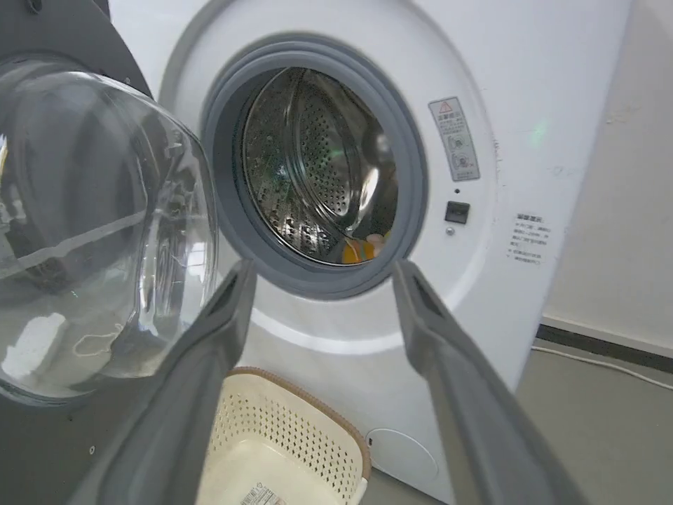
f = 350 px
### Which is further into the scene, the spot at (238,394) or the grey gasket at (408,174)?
the spot at (238,394)

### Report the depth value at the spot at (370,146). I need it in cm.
75.5 centimetres

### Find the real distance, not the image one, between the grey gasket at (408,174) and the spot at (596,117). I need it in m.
0.161 metres

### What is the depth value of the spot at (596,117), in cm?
26.9 centimetres

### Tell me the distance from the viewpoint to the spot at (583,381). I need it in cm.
78.7 centimetres

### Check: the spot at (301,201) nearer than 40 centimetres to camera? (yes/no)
no

